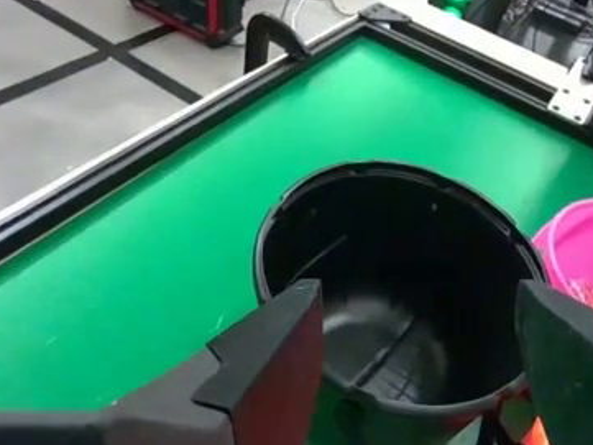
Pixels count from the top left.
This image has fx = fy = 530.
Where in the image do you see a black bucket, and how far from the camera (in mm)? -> (391,284), 420 millimeters
